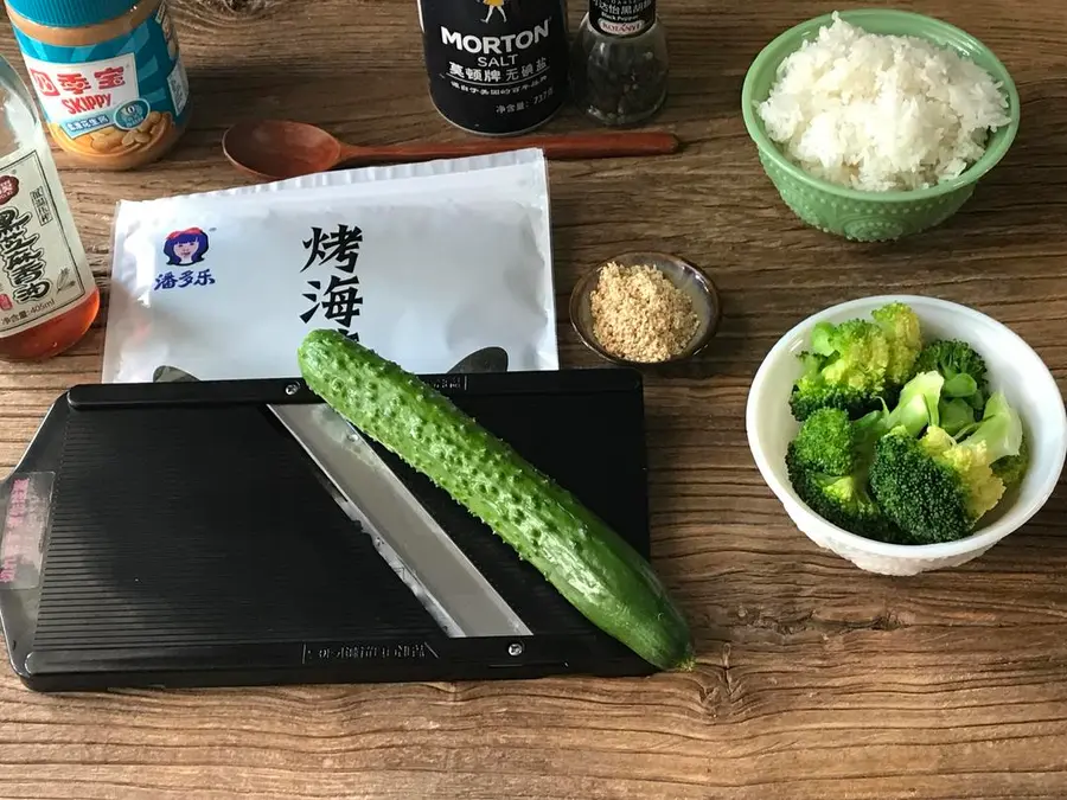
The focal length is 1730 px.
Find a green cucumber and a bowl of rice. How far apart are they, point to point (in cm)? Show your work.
Green cucumber: pixel (500, 493), depth ~ 76.4 cm
Bowl of rice: pixel (879, 121), depth ~ 84.5 cm
Gap across the image ~ 25.5 cm
Depth gap = 84.5 - 76.4 = 8.1 cm
Straight-line distance = sqrt(gap across the image**2 + depth gap**2) = sqrt(25.5**2 + 8.1**2) = 26.8 cm
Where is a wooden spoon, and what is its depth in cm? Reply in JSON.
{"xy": [330, 152], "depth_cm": 94.1}
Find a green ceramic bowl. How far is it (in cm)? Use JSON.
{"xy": [871, 204], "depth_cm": 84.4}
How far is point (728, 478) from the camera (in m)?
0.826
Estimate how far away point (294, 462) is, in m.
0.812
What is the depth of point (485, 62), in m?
0.895
